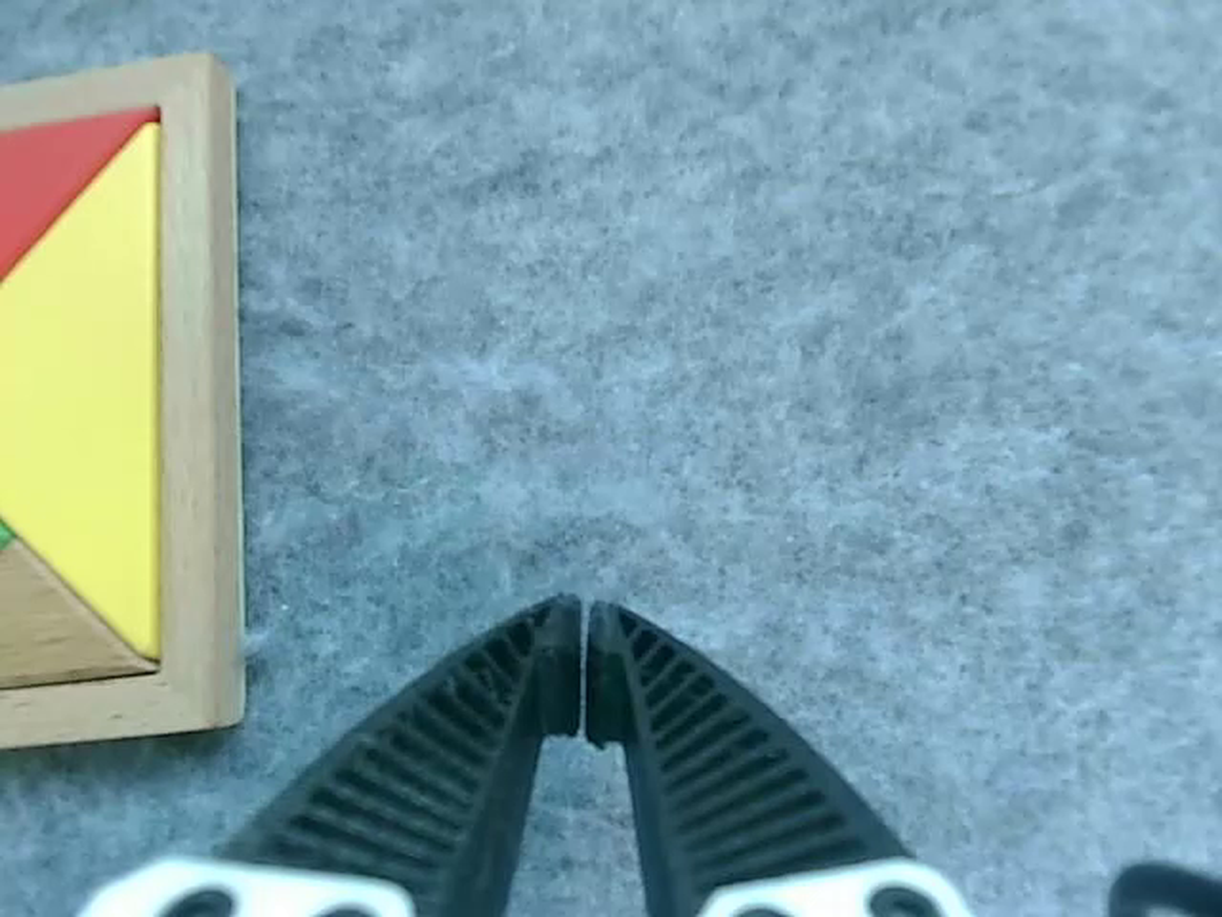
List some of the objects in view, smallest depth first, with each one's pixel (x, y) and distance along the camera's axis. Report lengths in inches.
- wooden tangram puzzle: [121, 598]; 5.4 in
- yellow triangle piece: [81, 467]; 5.5 in
- red triangle piece: [42, 167]; 6.0 in

